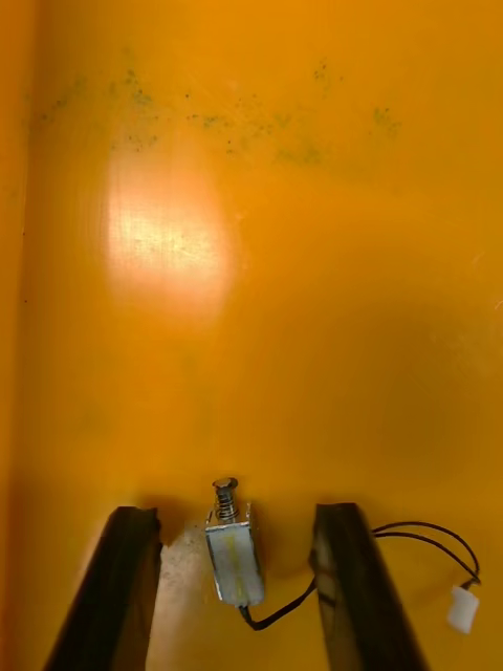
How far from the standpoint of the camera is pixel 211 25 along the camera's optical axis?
9.4 centimetres

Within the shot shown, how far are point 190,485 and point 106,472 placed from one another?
0.022m

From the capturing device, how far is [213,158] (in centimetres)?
9.7

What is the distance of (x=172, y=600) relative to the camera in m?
0.109

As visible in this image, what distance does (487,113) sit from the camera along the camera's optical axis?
94mm

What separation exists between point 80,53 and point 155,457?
0.099m

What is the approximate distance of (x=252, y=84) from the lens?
0.095 meters

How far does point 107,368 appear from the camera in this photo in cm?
10.3

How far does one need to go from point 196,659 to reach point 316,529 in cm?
5.3

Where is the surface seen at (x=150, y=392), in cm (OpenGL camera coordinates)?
(-2.3, -1.7, -10.3)

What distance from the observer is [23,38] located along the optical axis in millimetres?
95

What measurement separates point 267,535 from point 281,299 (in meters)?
0.061

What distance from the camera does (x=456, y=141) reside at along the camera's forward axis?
3.75 inches

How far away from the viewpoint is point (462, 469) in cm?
10.2

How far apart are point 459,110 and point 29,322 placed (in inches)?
4.51

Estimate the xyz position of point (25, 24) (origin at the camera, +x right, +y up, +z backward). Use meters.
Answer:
(-0.050, 0.070, -0.095)

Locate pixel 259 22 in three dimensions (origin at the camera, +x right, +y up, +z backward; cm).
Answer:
(0.4, 7.0, -9.4)

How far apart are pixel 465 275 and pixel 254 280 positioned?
0.166 ft
